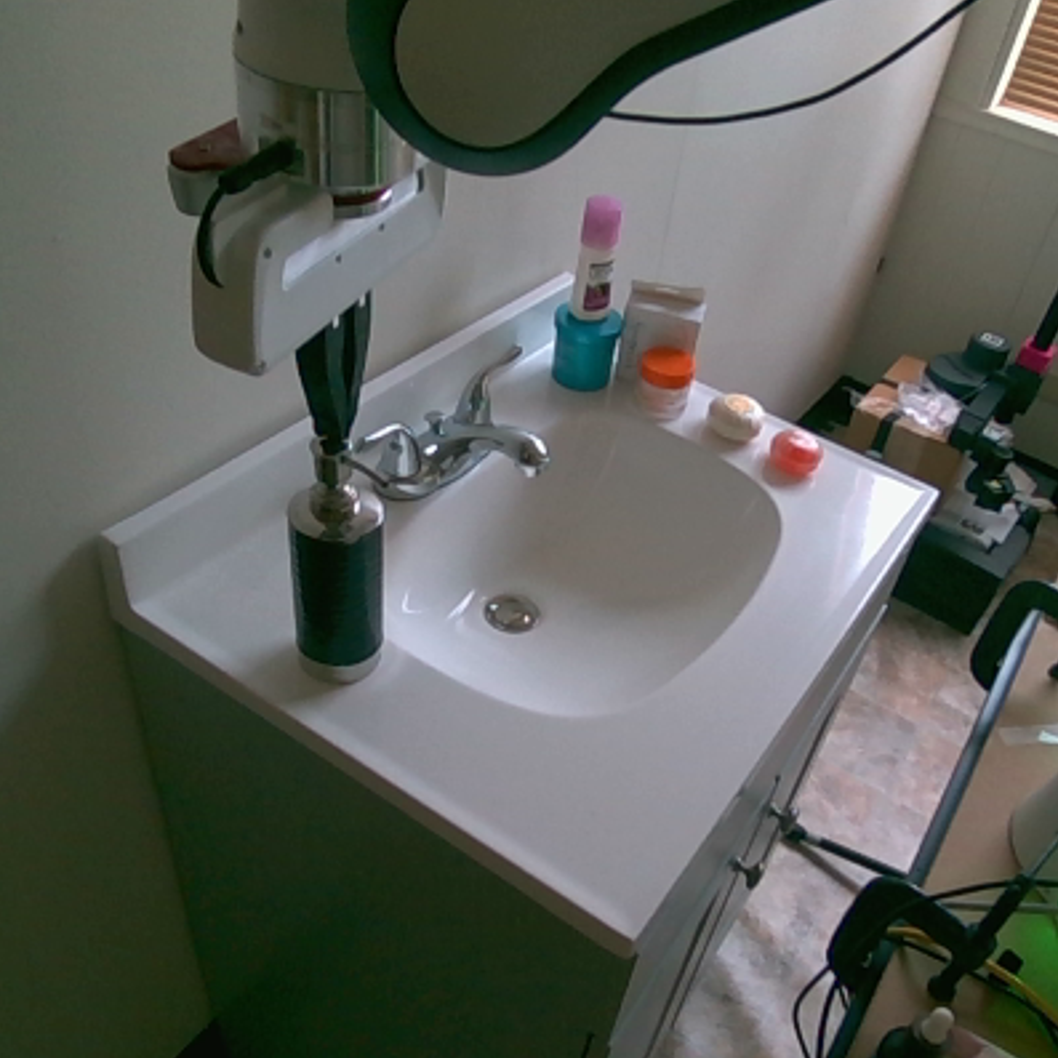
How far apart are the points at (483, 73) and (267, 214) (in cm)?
15.4
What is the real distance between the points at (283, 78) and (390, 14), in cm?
11.8
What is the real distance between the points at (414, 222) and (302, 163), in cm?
12.0
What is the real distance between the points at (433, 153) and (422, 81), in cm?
3.5
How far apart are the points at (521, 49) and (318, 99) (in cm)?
14.3
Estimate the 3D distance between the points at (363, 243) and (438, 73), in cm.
19.5
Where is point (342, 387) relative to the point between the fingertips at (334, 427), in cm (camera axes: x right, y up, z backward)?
1.3, 1.9, 3.4
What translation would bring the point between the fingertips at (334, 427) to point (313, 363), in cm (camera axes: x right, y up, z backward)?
-0.1, 2.9, 5.0
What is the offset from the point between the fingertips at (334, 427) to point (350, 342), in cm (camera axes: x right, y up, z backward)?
2.0, 4.3, 4.6
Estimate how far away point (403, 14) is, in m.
0.377
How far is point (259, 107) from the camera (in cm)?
49.1
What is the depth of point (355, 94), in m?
0.489
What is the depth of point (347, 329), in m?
0.603
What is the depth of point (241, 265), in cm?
48.5
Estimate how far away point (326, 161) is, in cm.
50.0
